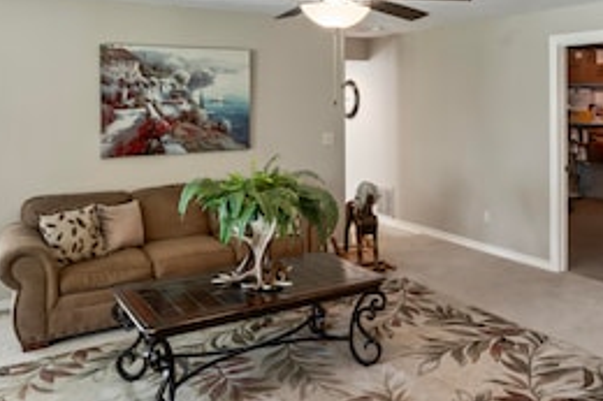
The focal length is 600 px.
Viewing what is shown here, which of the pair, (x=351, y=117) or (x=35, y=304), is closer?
(x=35, y=304)

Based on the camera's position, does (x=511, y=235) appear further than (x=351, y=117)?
No

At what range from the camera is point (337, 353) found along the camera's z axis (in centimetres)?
392

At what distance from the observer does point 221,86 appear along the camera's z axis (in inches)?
228

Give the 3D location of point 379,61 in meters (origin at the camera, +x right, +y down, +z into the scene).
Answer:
(1.03, -1.81, 7.46)

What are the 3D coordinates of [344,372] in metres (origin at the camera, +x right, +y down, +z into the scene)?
(0.30, 0.97, 3.67)

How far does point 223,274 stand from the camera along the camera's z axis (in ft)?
12.9

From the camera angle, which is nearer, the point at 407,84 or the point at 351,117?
the point at 407,84

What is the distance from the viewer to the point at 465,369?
3.54 meters

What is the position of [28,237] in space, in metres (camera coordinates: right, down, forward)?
(-1.78, 0.20, 4.67)

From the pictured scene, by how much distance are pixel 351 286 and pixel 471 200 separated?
3.05m

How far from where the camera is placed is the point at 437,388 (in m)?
3.36

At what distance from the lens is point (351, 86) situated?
8096 millimetres

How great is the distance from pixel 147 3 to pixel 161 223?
6.19 ft

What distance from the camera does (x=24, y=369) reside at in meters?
4.12

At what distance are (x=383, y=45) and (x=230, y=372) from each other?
4.76m

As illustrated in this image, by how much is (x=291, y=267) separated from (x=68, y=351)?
148cm

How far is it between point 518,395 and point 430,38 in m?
4.41

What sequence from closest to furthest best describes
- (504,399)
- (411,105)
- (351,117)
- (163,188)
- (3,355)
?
(504,399) → (3,355) → (163,188) → (411,105) → (351,117)

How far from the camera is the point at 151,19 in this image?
17.9 ft

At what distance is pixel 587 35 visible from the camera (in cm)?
457

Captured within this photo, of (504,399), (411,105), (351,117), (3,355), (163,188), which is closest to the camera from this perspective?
(504,399)

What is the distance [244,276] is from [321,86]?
9.71 ft
